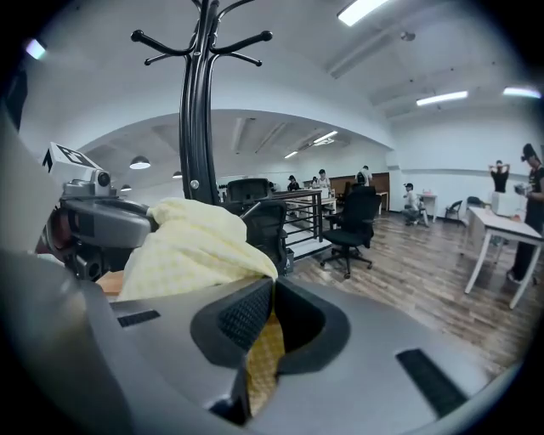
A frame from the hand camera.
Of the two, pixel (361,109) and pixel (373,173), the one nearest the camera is pixel (361,109).
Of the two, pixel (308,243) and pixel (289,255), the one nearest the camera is pixel (289,255).
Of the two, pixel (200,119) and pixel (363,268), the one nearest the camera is pixel (200,119).
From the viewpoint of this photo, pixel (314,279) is 1.41 m away.
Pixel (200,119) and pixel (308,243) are 2.23 m apart.
